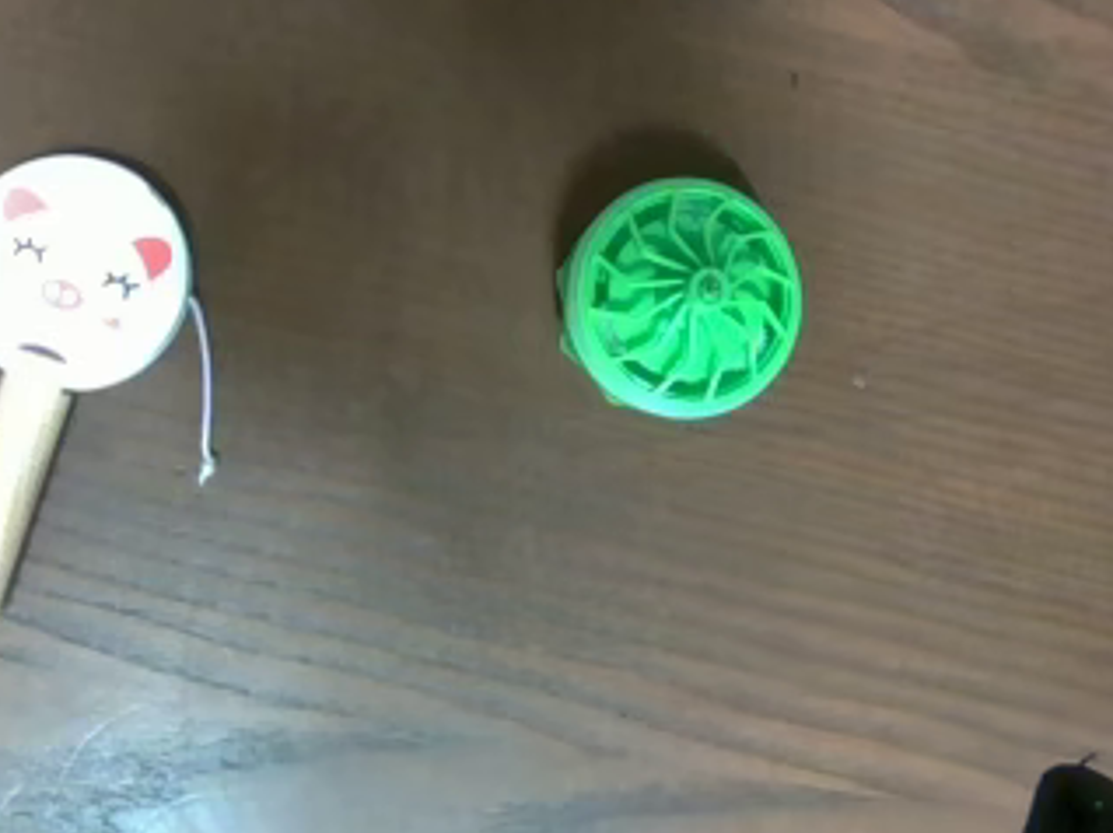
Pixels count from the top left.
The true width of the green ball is 5.1cm.
